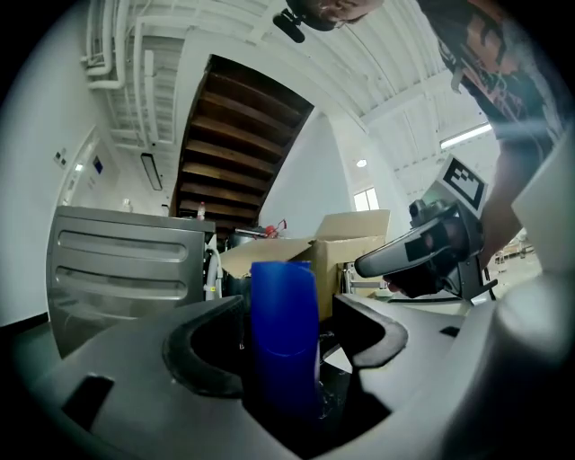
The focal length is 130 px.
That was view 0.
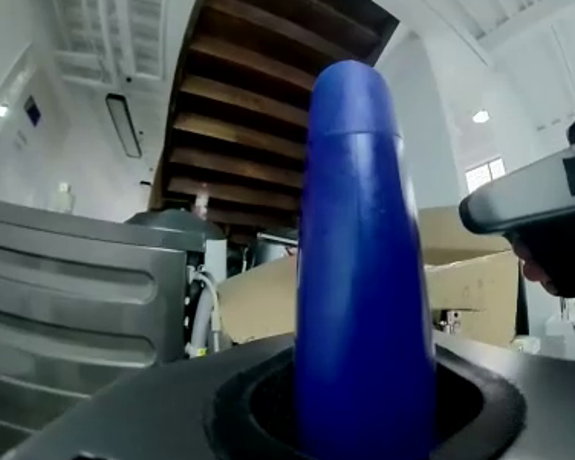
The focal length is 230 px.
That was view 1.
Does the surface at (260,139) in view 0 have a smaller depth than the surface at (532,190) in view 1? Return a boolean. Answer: False
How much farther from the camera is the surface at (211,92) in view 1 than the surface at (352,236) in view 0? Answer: 59.6 cm.
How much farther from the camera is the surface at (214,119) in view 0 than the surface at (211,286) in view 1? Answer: 73.0 cm.
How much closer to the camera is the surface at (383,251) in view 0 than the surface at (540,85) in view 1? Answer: 97.9 cm.
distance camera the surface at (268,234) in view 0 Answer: 78.6 cm.
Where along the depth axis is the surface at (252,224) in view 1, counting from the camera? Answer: 229.8 cm.
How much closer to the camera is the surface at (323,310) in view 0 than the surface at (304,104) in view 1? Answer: 126.3 cm.
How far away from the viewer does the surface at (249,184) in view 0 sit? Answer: 178.1 cm.
